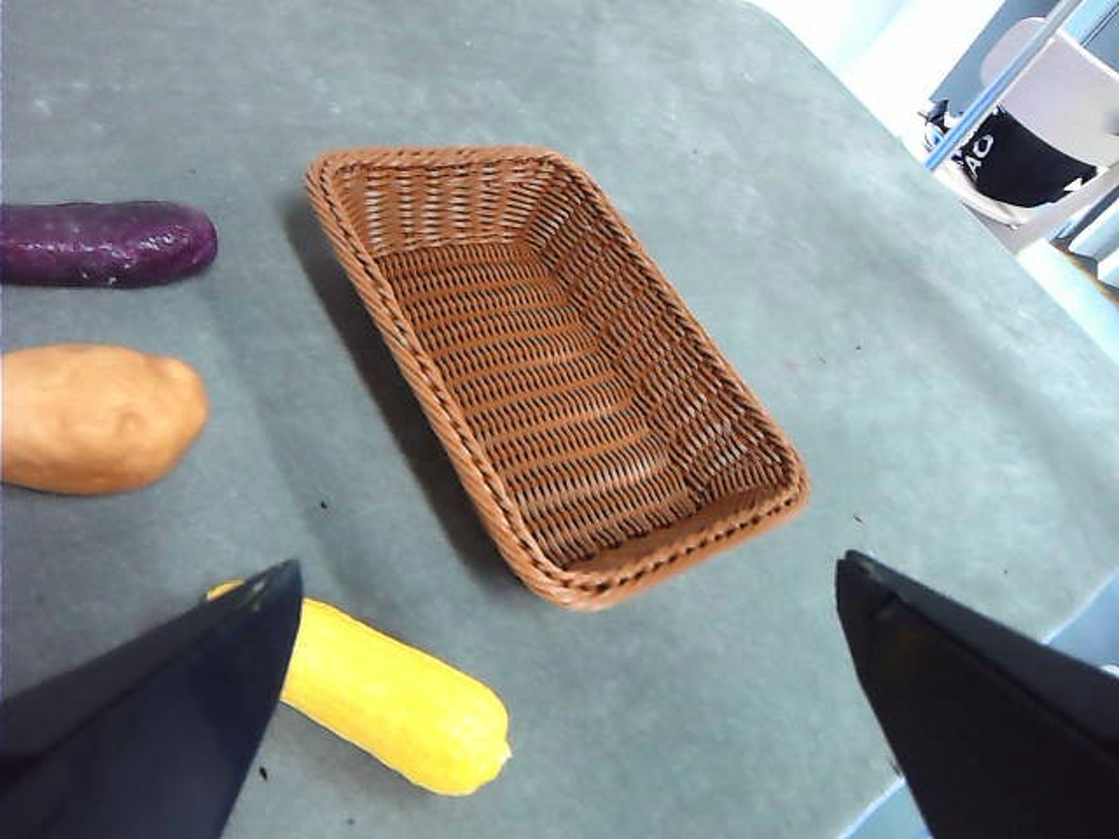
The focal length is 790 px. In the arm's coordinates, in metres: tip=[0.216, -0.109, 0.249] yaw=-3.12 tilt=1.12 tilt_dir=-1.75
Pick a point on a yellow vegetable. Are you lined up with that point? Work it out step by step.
Yellow vegetable: pixel (429, 721)
Going straight down, the gripper lands: below the image
Offset right in the image ≈ 0.018 m
Offset up in the image ≈ 0.056 m
Image right, in the arm's axes = (cos(yaw), sin(yaw)) = (cos(-3.12), sin(-3.12)) = (-1.000, -0.022)
Image up, in the arm's axes = (-sin(yaw), cos(yaw)) = (0.022, -1.000)
Move = offset right × image right + offset up × image up = 0.018 × (-1.000, -0.022) + 0.056 × (0.022, -1.000) = (-0.017, -0.056) m
Target = tip + move = (0.216, -0.109) + (-0.017, -0.056) = (0.199, -0.165) m
Length of the move = √((-0.017)² + (-0.056)²) = 0.059 m
Lined up (within 0.02 m)? 0.059 ≥ 0.02, so no
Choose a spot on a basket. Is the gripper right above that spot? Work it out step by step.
Basket: pixel (616, 455)
Going straight down, the gripper lands: below the image
Offset right in the image ≈ 0.119 m
Offset up in the image ≈ 0.237 m
Image right, in the arm's axes = (cos(yaw), sin(yaw)) = (cos(-3.12), sin(-3.12)) = (-1.000, -0.022)
Image up, in the arm's axes = (-sin(yaw), cos(yaw)) = (0.022, -1.000)
Move = offset right × image right + offset up × image up = 0.119 × (-1.000, -0.022) + 0.237 × (0.022, -1.000) = (-0.114, -0.240) m
Target = tip + move = (0.216, -0.109) + (-0.114, -0.240) = (0.102, -0.349) m
Length of the move = √((-0.114)² + (-0.240)²) = 0.266 m
Lined up (within 0.02 m)? 0.266 ≥ 0.02, so no
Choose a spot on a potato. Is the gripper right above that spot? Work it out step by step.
Potato: pixel (98, 418)
Going straight down, the gripper lands: below the image
Offset right in the image ≈ -0.128 m
Offset up in the image ≈ 0.148 m
Image right, in the arm's axes = (cos(yaw), sin(yaw)) = (cos(-3.12), sin(-3.12)) = (-1.000, -0.022)
Image up, in the arm's axes = (-sin(yaw), cos(yaw)) = (0.022, -1.000)
Move = offset right × image right + offset up × image up = -0.128 × (-1.000, -0.022) + 0.148 × (0.022, -1.000) = (0.131, -0.145) m
Target = tip + move = (0.216, -0.109) + (0.131, -0.145) = (0.347, -0.254) m
Length of the move = √(0.131² + (-0.145)²) = 0.195 m
Lined up (within 0.02 m)? 0.195 ≥ 0.02, so no
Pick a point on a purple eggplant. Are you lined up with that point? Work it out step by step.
Purple eggplant: pixel (130, 243)
Going straight down, the gripper lands: below the image
Offset right in the image ≈ -0.156 m
Offset up in the image ≈ 0.268 m
Image right, in the arm's axes = (cos(yaw), sin(yaw)) = (cos(-3.12), sin(-3.12)) = (-1.000, -0.022)
Image up, in the arm's axes = (-sin(yaw), cos(yaw)) = (0.022, -1.000)
Move = offset right × image right + offset up × image up = -0.156 × (-1.000, -0.022) + 0.268 × (0.022, -1.000) = (0.162, -0.265) m
Target = tip + move = (0.216, -0.109) + (0.162, -0.265) = (0.378, -0.374) m
Length of the move = √(0.162² + (-0.265)²) = 0.311 m
Lined up (within 0.02 m)? 0.311 ≥ 0.02, so no
